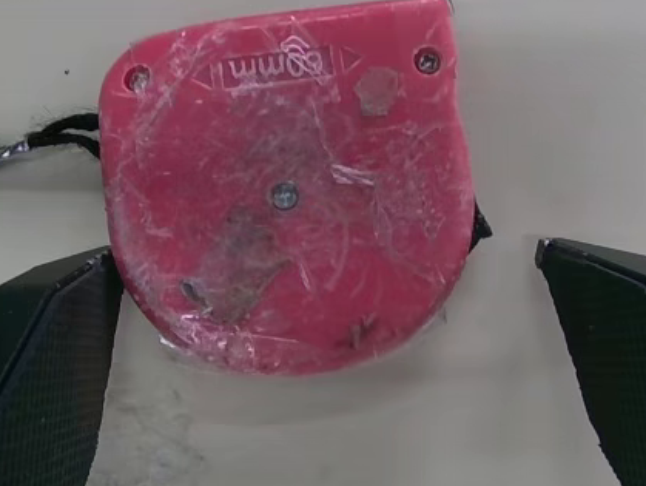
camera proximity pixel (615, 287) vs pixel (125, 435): pixel (615, 287)
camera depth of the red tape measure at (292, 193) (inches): 3.4
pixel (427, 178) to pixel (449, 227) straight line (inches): 0.3
